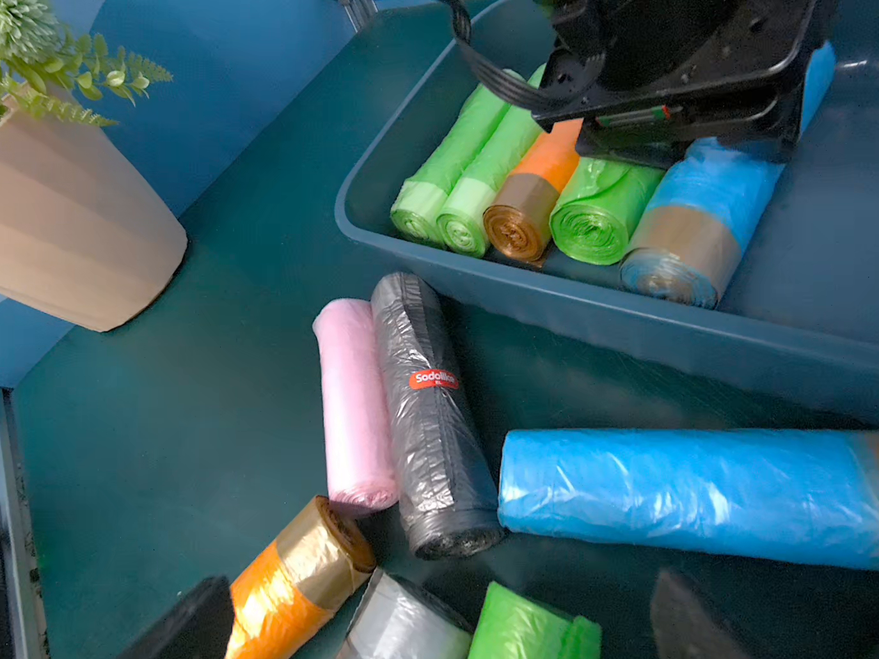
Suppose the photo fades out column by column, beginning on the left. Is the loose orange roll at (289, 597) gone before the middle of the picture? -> yes
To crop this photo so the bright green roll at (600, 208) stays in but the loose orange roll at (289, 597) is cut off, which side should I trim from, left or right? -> left
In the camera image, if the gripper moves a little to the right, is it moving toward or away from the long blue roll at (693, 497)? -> toward
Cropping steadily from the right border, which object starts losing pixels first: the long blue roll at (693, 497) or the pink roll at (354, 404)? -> the long blue roll
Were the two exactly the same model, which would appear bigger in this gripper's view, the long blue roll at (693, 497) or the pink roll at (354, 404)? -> the long blue roll
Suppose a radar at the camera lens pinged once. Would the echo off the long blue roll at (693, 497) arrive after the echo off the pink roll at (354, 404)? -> no
